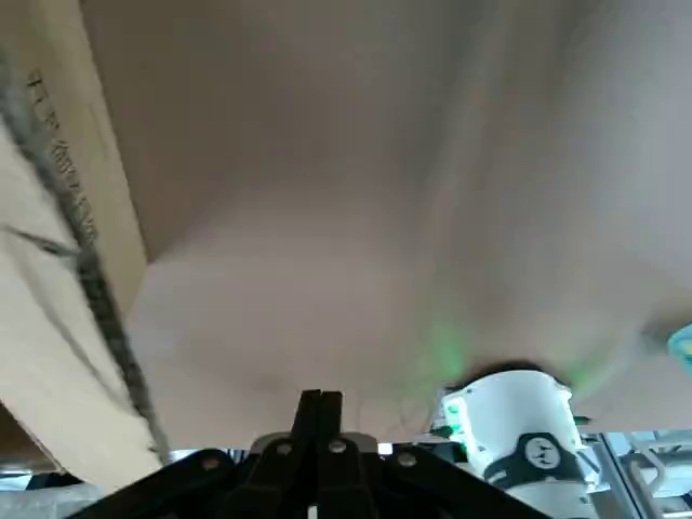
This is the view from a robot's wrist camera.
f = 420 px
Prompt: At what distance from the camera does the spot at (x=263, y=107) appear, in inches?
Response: 12 inches.

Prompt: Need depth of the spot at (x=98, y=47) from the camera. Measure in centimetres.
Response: 28 centimetres.

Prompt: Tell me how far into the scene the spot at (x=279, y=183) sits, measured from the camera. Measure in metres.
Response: 0.36 metres.

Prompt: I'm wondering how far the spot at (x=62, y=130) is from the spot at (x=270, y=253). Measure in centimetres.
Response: 20 centimetres.

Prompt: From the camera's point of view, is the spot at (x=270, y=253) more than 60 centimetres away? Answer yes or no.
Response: No.

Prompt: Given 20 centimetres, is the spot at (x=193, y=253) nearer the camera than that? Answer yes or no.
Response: No.

